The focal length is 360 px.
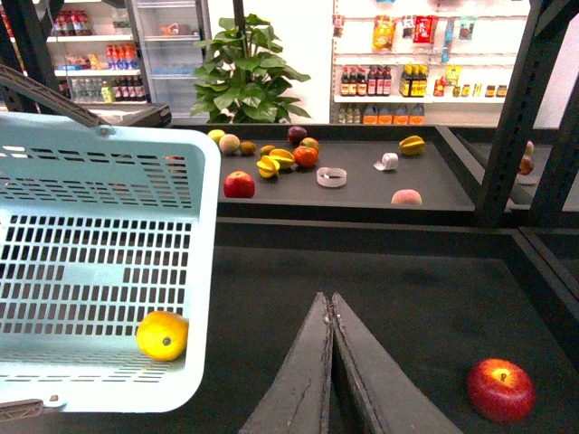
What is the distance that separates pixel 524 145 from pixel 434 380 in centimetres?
49.8

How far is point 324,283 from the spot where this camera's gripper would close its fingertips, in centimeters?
65.8

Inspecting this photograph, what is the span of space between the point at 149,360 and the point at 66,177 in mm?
262

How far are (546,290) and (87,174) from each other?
78.3cm

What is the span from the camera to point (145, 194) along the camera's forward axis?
0.515 metres

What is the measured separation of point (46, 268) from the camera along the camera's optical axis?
0.530m

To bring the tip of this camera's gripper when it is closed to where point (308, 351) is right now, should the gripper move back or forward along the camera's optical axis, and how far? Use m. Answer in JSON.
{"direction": "back", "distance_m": 0.027}

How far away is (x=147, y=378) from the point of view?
0.373m

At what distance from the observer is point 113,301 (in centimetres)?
52.5

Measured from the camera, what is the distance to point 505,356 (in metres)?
0.582

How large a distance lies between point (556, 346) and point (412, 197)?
47.7 cm

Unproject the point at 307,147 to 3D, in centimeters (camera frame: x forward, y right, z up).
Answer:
(128.1, 6.0, 26.1)

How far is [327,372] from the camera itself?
7.3cm

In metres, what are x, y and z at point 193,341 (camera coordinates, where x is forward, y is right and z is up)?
(0.341, -0.092, -0.114)

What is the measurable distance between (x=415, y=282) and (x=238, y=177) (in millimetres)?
557

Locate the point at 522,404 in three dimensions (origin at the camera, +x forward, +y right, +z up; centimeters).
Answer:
(46.1, 30.0, -23.7)

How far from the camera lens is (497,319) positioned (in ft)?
2.137

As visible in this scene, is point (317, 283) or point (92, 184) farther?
point (317, 283)

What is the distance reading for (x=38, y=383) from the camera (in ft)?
1.121

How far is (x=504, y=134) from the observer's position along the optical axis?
71.0 centimetres

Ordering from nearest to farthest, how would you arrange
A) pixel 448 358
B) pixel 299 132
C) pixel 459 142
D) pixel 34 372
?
1. pixel 34 372
2. pixel 448 358
3. pixel 459 142
4. pixel 299 132

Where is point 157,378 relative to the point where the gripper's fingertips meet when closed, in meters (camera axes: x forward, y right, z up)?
(0.274, -0.146, -0.142)

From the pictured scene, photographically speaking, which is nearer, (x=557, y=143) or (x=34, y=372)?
(x=34, y=372)

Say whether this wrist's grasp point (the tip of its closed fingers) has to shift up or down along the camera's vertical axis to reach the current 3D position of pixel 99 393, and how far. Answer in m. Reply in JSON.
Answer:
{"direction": "down", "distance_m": 0.135}

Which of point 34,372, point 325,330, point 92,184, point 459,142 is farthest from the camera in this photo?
point 459,142

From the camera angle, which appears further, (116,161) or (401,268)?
(401,268)

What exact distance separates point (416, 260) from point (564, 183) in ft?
1.163
